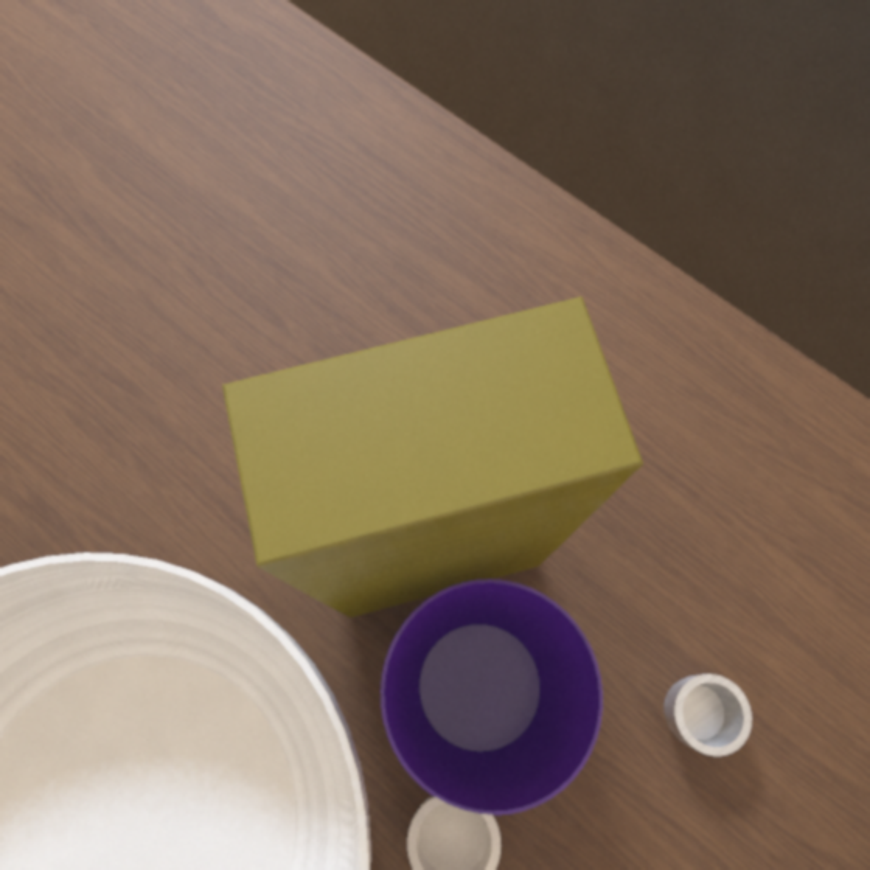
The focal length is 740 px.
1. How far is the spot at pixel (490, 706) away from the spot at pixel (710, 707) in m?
0.115 m.
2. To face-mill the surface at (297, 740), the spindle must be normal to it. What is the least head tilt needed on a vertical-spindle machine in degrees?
38°.
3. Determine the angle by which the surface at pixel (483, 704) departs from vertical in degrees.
90°.
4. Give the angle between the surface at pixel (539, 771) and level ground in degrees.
84°.
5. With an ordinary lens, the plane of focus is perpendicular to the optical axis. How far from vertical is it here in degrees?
73°.
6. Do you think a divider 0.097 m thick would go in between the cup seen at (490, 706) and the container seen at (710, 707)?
No.
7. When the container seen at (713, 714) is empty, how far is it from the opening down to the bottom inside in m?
0.022 m.
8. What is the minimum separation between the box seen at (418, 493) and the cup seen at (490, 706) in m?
0.006 m.
